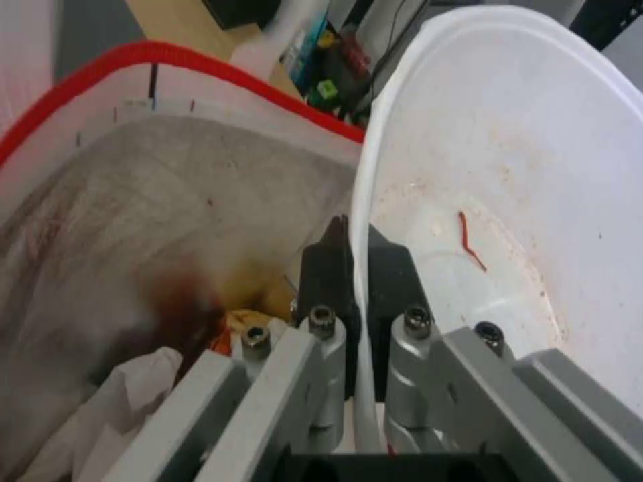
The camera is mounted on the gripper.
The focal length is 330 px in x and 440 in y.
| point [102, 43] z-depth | 18 inches. |
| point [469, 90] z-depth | 7 inches. |
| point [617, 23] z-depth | 45 inches. |
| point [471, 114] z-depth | 7 inches. |
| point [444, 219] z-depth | 8 inches. |
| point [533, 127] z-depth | 7 inches. |
